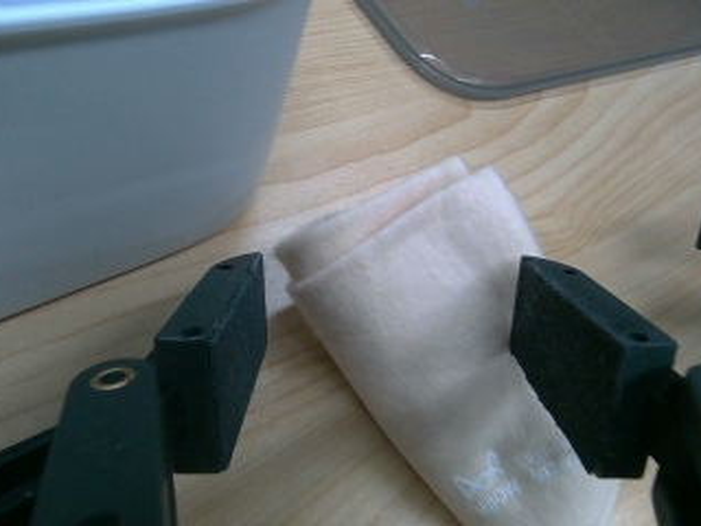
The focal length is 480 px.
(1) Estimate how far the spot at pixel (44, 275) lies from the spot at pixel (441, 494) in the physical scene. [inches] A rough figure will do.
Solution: about 4 inches
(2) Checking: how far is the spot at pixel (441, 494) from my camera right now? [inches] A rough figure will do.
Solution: about 4 inches
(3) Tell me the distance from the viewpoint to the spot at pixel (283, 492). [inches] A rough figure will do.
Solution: about 4 inches
